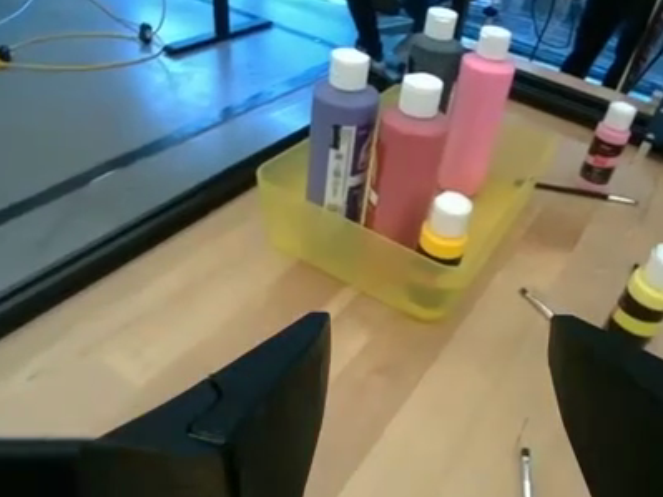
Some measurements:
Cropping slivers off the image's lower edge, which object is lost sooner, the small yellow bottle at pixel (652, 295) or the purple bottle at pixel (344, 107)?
the small yellow bottle
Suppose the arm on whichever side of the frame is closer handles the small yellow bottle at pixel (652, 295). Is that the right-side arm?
yes
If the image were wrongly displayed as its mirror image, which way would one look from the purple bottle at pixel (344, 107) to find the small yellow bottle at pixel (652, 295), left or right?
left
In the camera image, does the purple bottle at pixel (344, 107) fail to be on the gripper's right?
yes
